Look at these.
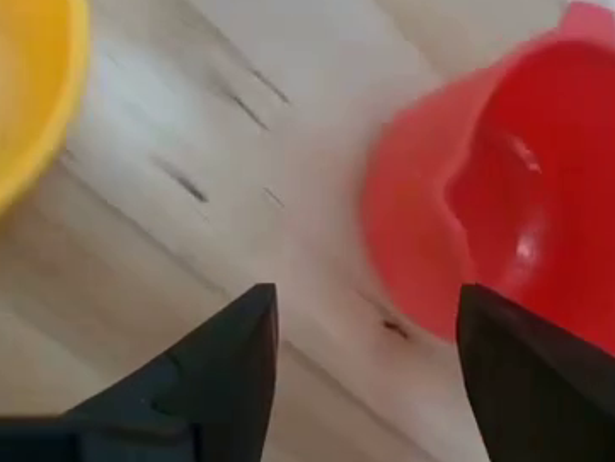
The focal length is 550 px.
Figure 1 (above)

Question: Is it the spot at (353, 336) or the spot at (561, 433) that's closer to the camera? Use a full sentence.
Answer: When the spot at (353, 336) and the spot at (561, 433) are compared by distance to the camera, the closer is the spot at (561, 433).

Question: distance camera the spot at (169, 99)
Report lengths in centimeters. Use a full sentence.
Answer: The estimated depth of the spot at (169, 99) from the camera is 14.4 centimetres.

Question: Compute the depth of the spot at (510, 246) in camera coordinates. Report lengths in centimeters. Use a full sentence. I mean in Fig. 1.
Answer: The estimated depth of the spot at (510, 246) from the camera is 17.4 centimetres.

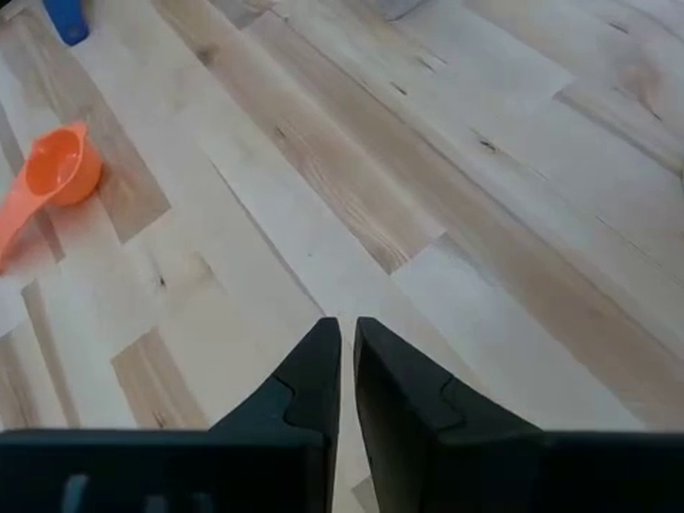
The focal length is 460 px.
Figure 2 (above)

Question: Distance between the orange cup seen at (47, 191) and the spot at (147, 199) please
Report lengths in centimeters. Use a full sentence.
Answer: Between the orange cup seen at (47, 191) and the spot at (147, 199), the distance is 7.6 centimetres.

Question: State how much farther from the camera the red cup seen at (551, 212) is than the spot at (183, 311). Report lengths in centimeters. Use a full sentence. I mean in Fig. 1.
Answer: Relative to the camera, the red cup seen at (551, 212) is deeper than the spot at (183, 311) by 2.6 centimetres.

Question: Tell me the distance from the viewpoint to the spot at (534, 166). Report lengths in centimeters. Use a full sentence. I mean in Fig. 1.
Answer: From the lens, the spot at (534, 166) is about 17.1 centimetres away.

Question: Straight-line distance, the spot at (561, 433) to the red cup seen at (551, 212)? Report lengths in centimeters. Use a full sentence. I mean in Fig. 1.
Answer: As the crow flies, the spot at (561, 433) to the red cup seen at (551, 212) is 11.6 centimetres.

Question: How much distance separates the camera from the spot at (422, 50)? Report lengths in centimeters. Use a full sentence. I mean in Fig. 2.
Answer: The distance between the lens and the spot at (422, 50) is 34.7 centimetres.

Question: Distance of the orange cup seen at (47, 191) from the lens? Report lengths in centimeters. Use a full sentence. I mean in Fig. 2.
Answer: The orange cup seen at (47, 191) lies at roughly 33.6 centimetres from the camera.

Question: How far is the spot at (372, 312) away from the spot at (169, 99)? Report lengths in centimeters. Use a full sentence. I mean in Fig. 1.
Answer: Measured in 3D, the distance from the spot at (372, 312) to the spot at (169, 99) is 8.5 centimetres.

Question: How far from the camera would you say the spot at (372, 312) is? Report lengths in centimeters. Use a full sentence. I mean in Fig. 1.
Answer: Seen from the camera, the spot at (372, 312) lies at a depth of 17.0 centimetres.

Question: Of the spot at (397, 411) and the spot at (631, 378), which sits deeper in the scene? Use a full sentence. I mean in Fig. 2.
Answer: Between the spot at (631, 378) and the spot at (397, 411), the one that lies farther from the camera is the spot at (631, 378).

